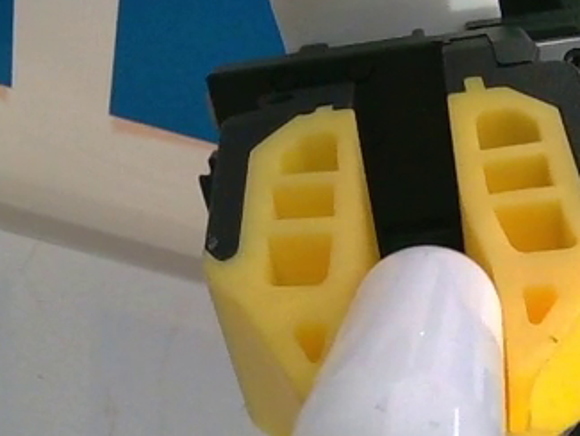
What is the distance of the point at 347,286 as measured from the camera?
0.105m

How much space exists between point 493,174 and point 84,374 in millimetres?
557

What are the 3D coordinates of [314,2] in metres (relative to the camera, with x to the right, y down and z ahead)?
(0.006, -0.047, 0.154)

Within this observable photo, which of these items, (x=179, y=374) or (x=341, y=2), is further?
(x=179, y=374)

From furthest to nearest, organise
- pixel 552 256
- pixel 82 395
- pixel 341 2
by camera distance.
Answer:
pixel 82 395
pixel 341 2
pixel 552 256

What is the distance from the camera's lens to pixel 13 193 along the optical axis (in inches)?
34.16

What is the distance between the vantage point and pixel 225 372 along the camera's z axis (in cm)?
64.2

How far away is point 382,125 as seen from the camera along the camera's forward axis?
0.151m

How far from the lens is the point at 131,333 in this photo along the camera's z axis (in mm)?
672

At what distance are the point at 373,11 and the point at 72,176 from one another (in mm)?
730

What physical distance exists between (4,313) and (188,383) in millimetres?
182

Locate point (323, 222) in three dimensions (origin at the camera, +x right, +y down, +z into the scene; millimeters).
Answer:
(6, 1, 114)

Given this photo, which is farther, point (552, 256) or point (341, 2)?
point (341, 2)

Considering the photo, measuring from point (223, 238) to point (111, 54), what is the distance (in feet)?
2.286

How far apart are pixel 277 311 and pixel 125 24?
0.701 meters

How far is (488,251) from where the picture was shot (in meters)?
0.102

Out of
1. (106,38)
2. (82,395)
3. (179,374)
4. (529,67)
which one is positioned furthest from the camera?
(106,38)

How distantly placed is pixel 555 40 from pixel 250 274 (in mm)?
92

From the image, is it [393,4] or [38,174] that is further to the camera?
[38,174]

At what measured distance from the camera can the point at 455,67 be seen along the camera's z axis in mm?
133

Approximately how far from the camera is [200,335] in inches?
26.95

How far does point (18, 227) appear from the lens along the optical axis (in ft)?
2.867

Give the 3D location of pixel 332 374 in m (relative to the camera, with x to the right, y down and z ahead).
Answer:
(0.005, 0.016, 0.072)
